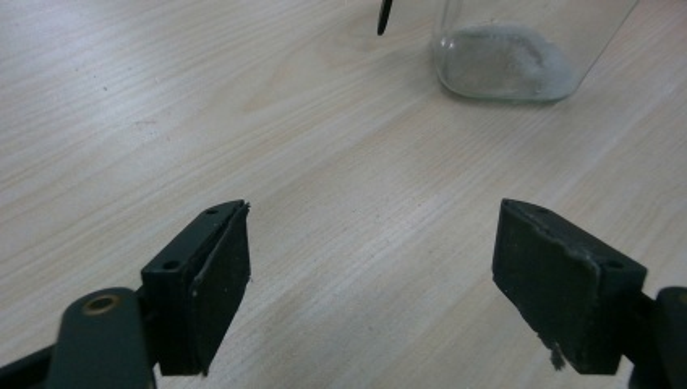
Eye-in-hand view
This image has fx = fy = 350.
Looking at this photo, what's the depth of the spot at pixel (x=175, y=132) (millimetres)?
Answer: 176 millimetres
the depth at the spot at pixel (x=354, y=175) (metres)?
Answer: 0.161 metres
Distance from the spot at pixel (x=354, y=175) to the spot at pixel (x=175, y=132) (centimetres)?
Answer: 9.3 centimetres
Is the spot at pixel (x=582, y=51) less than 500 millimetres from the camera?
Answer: yes
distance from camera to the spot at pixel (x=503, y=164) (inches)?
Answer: 6.4 inches
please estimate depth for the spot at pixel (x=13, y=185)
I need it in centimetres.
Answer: 15.7 centimetres
